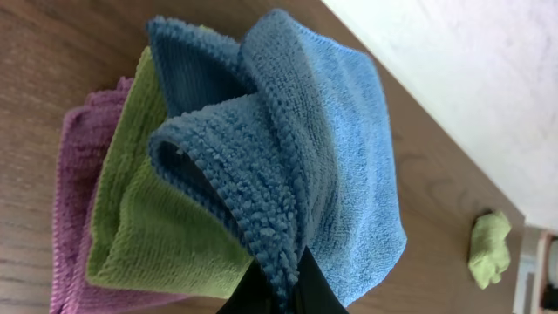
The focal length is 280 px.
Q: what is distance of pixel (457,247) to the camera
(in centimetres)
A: Its depth is about 54.2 cm.
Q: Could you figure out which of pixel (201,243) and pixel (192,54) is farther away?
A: Farther: pixel (201,243)
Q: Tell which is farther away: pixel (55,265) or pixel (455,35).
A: My answer is pixel (455,35).
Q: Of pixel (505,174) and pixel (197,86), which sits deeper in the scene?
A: Pixel (505,174) is the farther one.
